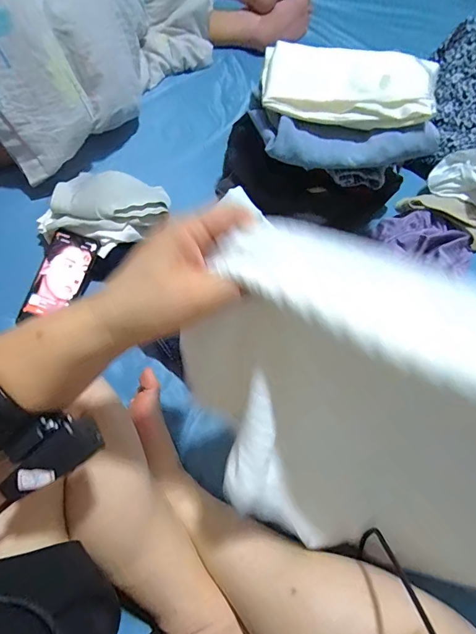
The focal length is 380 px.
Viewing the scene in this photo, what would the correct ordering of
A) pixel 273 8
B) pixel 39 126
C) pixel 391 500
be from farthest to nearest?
pixel 273 8 → pixel 39 126 → pixel 391 500

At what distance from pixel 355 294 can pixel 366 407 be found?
10.67 inches

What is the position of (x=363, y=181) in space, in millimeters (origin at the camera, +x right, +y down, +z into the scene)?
(197, -212, 601)

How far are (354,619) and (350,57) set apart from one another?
0.68 m

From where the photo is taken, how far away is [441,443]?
437 millimetres

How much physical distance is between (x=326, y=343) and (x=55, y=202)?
0.47 m

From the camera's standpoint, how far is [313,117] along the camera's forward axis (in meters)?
0.53

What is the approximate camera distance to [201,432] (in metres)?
0.55

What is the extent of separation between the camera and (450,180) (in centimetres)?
69.1

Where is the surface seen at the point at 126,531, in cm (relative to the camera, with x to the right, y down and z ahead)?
(-10.9, 21.0, 37.5)

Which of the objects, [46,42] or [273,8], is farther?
[273,8]

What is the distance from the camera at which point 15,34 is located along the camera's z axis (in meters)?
0.57

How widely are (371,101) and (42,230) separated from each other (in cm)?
53.3

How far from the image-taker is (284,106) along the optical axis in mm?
523

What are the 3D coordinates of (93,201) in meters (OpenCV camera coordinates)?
(-0.229, -0.182, 0.607)

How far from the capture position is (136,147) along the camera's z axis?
81.5 centimetres

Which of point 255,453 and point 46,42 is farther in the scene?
point 46,42

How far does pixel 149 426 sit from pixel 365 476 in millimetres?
270

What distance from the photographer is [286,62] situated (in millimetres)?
548

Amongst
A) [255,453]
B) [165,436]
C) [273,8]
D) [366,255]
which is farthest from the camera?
[273,8]

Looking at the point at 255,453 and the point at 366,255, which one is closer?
the point at 366,255

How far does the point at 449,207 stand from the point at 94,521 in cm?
72.8

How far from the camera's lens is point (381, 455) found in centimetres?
45.9
